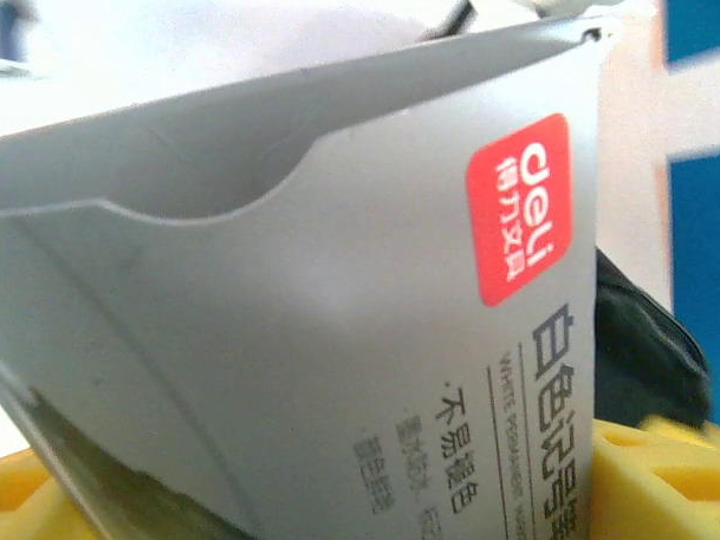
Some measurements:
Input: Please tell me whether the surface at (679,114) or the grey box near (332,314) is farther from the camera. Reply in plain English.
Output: Depth comparison of the surface at (679,114) and the grey box near (332,314): the farther is the surface at (679,114).
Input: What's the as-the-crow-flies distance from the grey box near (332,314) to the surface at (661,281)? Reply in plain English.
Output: The grey box near (332,314) and the surface at (661,281) are 652 millimetres apart.
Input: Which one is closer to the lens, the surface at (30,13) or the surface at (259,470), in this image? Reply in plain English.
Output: For the surface at (30,13) versus the surface at (259,470), closer to the camera is the surface at (259,470).
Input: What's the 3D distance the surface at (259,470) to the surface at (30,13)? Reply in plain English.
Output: Going straight from the surface at (259,470) to the surface at (30,13) covers 339 millimetres.
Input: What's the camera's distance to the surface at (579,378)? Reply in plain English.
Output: The camera is separated from the surface at (579,378) by 71 millimetres.
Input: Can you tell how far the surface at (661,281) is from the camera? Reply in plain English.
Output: The surface at (661,281) sits 583 millimetres from the camera.
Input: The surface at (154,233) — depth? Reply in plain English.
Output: The depth at the surface at (154,233) is 47 millimetres.
